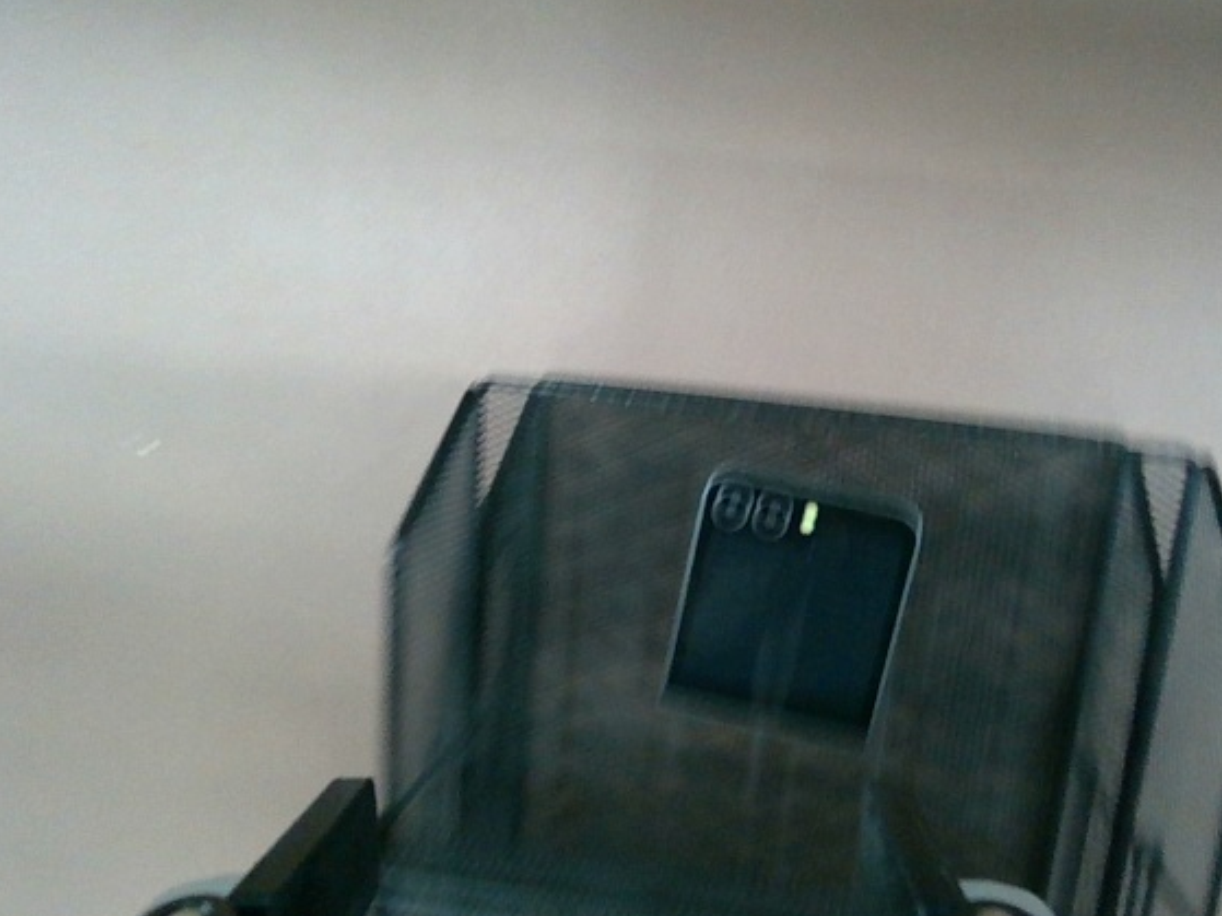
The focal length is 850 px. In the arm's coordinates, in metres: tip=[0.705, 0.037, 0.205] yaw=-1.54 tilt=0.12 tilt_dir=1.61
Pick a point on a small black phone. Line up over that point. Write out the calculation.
Small black phone: at (792, 608)
Going straight down, the gripper lands at: (693, 631)
Offset right in the picture: about 0.033 m
Offset up in the picture: about 0.009 m
Picture right, in the arm's axes = (cos(yaw), sin(yaw)) = (cos(-1.54), sin(-1.54)) = (0.031, -1.000)
Picture up, in the arm's axes = (-sin(yaw), cos(yaw)) = (1.000, 0.031)
Move = offset right * picture right + offset up * picture up = 0.033 * (0.031, -1.000) + 0.009 * (1.000, 0.031) = (0.010, -0.033) m
New position = tip + move = (0.705, 0.037) + (0.010, -0.033) = (0.715, 0.004) m
Length of the move = sqrt(0.010^2 + (-0.033)^2) = 0.034 m
Lined up already (within 0.02 m)? 0.034 >= 0.02, so no
